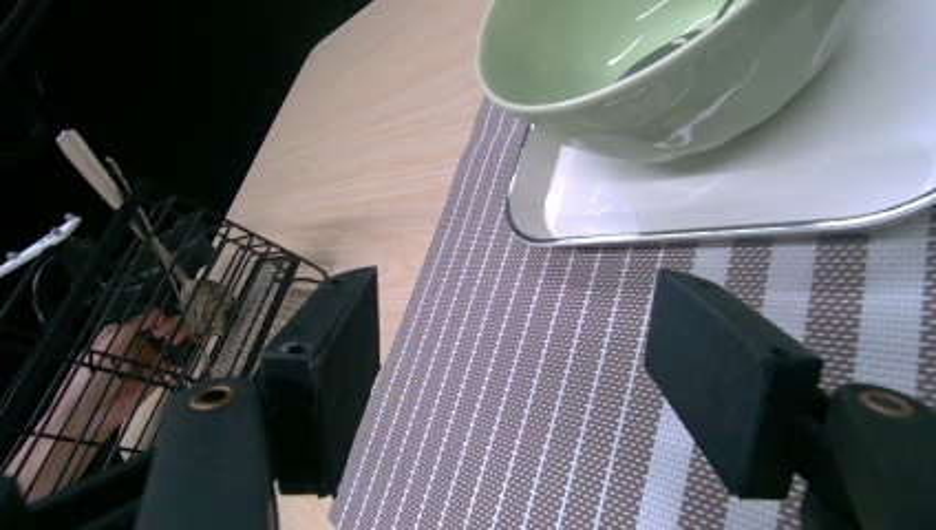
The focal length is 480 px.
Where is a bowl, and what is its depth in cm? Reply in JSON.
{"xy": [559, 47], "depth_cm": 19.6}
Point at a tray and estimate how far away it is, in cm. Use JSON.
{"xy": [831, 171], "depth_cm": 14.0}
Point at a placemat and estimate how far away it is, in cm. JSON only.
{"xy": [522, 433], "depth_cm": 17.8}
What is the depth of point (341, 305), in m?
0.083
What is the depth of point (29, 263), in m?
0.393
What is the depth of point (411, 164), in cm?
33.6
